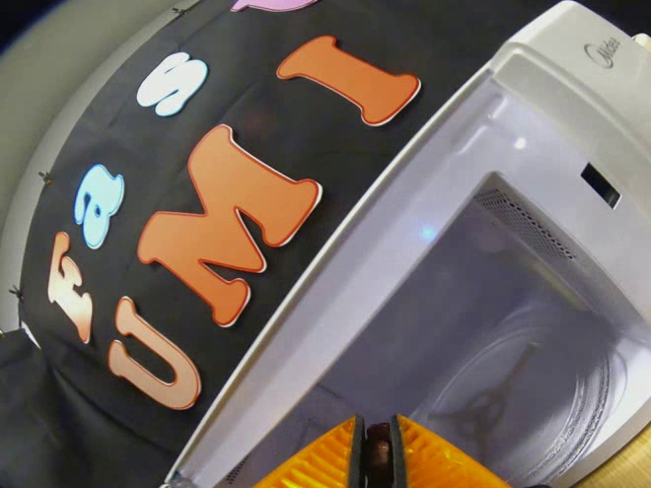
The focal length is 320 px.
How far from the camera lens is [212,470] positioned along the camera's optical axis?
0.373ft

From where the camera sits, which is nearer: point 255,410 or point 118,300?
point 255,410

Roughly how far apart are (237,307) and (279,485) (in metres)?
0.518

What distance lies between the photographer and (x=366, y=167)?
522 millimetres

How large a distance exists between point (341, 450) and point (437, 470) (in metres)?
0.039

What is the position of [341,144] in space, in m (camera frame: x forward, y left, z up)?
(0.531, -0.023, 0.200)

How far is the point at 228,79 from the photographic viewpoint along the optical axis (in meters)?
0.587

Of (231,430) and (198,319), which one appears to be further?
(198,319)

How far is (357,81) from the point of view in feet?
1.738

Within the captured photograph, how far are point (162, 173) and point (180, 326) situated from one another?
1.220 ft

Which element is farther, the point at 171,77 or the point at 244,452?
the point at 171,77

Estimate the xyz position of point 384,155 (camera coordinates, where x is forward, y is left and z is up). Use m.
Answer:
(0.516, -0.095, 0.175)

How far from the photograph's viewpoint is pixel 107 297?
647 millimetres

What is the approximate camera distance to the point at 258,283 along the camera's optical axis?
0.558m

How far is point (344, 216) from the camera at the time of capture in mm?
527

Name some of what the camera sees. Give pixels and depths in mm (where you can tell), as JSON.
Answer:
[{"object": "turntable", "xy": [529, 390]}, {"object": "food", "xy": [379, 469], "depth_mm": 89}, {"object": "microwave", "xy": [529, 243]}]

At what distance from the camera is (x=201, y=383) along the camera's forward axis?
583 millimetres

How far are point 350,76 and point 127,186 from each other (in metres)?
0.559
